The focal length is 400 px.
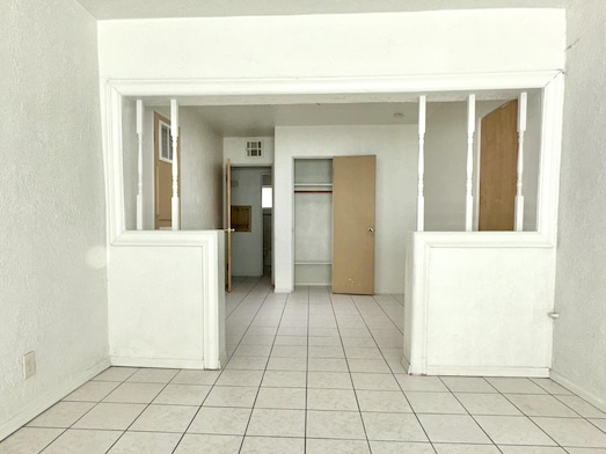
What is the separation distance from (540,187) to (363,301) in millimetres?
3096

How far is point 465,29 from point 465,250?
1.52 metres

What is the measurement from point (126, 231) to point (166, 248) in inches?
13.3

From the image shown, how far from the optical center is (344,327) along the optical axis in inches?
165

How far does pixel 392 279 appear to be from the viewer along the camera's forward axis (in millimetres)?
6138

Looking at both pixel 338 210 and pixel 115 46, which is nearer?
pixel 115 46

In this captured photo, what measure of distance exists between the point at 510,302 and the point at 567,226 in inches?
24.7

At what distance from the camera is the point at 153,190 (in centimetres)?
373

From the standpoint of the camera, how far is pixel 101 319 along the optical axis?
113 inches

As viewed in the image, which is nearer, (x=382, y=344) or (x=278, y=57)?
(x=278, y=57)

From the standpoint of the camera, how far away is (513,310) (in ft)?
9.44

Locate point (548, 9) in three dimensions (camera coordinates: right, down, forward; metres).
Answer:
(1.64, -1.45, 2.82)

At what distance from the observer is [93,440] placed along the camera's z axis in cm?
192

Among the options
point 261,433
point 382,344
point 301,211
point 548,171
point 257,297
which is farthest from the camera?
point 301,211

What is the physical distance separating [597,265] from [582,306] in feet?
0.96

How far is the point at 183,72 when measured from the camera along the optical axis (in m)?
2.91

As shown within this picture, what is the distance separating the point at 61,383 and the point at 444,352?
2.55 meters

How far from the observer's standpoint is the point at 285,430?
2.06m

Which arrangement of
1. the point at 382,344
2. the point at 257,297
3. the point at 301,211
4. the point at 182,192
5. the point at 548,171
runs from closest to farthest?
the point at 548,171 → the point at 382,344 → the point at 182,192 → the point at 257,297 → the point at 301,211

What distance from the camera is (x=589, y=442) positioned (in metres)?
2.01

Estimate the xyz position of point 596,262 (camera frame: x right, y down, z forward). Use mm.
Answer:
(1738, 214, 2454)

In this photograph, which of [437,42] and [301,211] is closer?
[437,42]

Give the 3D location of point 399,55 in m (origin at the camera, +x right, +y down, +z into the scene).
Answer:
(0.66, -1.19, 2.88)
